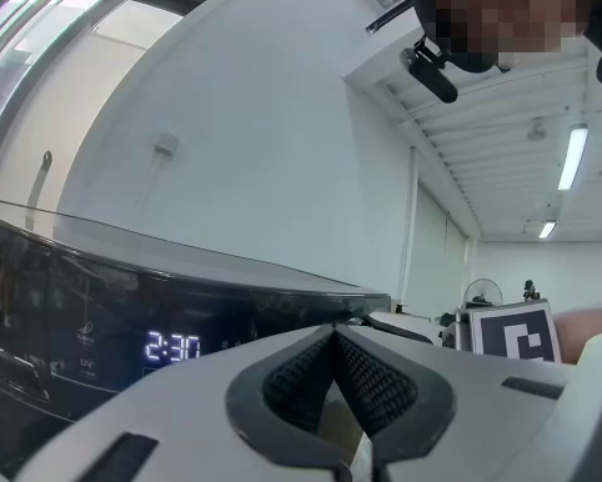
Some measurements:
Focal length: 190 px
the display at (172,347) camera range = 0.116 meters.
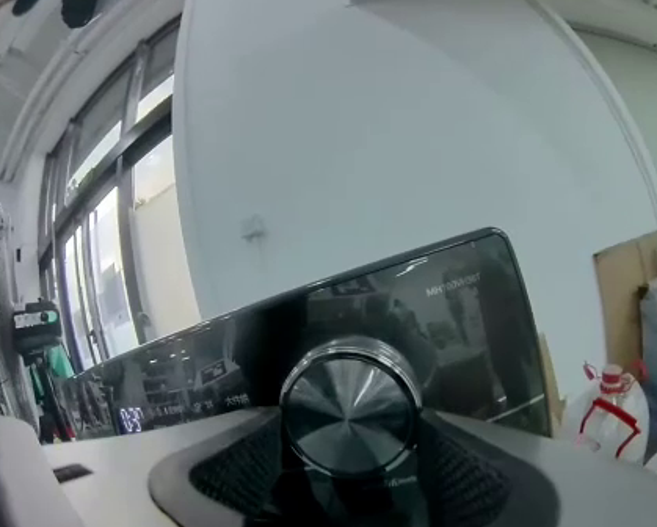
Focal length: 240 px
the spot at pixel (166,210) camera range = 1.593 meters.
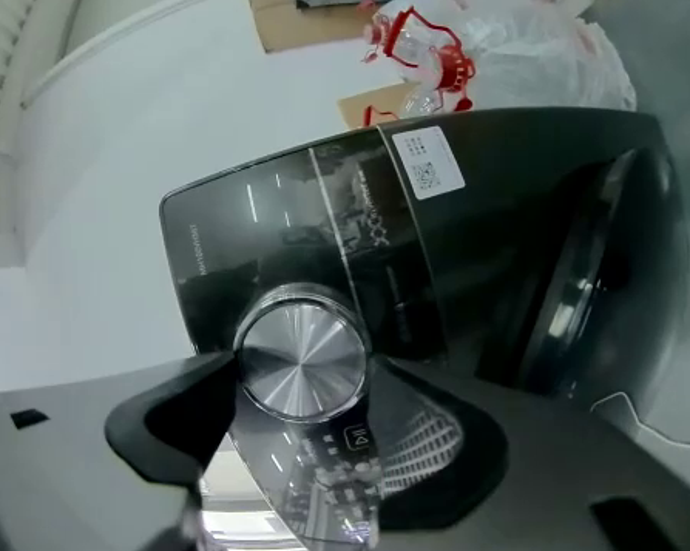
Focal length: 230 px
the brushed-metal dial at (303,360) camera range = 0.096 meters.
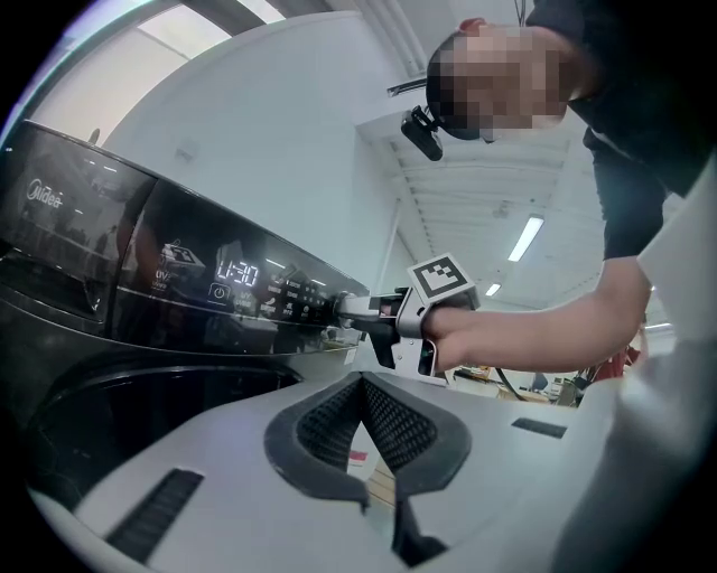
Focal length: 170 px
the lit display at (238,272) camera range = 0.141 meters.
